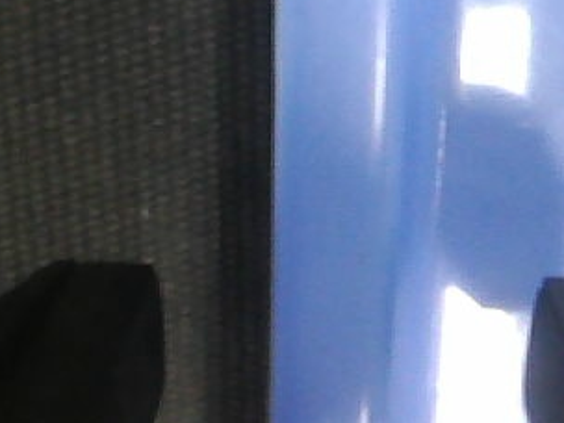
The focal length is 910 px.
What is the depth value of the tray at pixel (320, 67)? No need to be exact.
11 centimetres.

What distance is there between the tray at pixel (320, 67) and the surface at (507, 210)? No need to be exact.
4 centimetres.

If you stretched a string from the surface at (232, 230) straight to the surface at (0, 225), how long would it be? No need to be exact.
3 centimetres.

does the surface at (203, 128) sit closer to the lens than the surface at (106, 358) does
No.

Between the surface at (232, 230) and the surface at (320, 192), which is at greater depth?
The surface at (232, 230).

